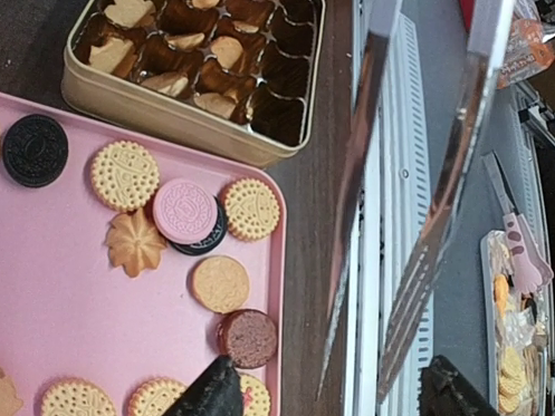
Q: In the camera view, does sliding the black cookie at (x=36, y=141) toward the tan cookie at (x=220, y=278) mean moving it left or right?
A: right
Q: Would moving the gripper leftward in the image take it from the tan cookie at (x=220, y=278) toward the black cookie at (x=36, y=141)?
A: yes
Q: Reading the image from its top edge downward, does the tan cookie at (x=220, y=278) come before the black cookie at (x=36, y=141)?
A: no
